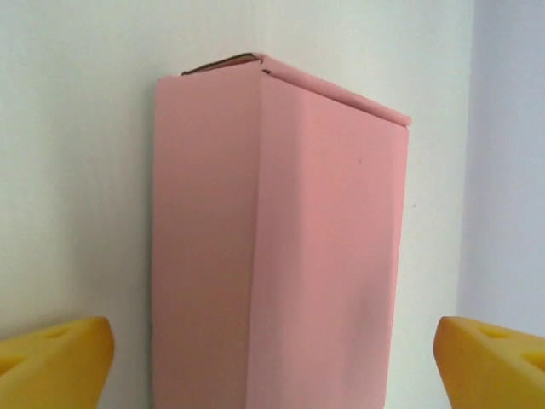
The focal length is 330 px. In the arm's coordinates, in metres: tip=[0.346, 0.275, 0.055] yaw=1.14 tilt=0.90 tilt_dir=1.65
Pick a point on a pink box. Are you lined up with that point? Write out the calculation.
Pink box: at (239, 285)
Going straight down, the gripper lands at: (193, 297)
Offset right in the picture ≈ -0.012 m (measured in the arm's xy plane; from this camera angle, the point appears right of the landing spot)
Offset up in the picture ≈ 0.015 m
Picture right, in the arm's axes = (cos(yaw), sin(yaw)) = (cos(1.14), sin(1.14)) = (0.418, 0.909)
Picture up, in the arm's axes = (-sin(yaw), cos(yaw)) = (-0.909, 0.418)
Move = offset right · picture right + offset up · picture up = -0.012 · (0.418, 0.909) + 0.015 · (-0.909, 0.418) = (-0.019, -0.005) m
Target = tip + move = (0.346, 0.275) + (-0.019, -0.005) = (0.327, 0.270) m
Length of the move = √((-0.019)² + (-0.005)²) = 0.01965 m
Lined up (within 0.02 m)? 0.01965 < 0.02, so yes
